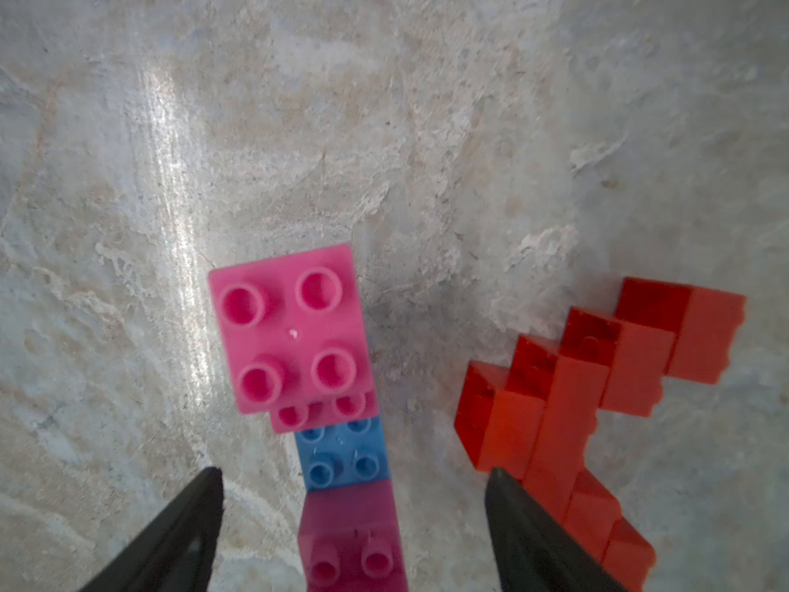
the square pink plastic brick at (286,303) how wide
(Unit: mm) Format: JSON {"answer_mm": 30}
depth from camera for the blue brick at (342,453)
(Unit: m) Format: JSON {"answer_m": 0.12}
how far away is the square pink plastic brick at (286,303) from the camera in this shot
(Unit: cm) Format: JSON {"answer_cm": 7}
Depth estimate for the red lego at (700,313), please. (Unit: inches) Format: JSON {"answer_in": 5}
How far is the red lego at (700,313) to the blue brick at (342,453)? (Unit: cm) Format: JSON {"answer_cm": 14}
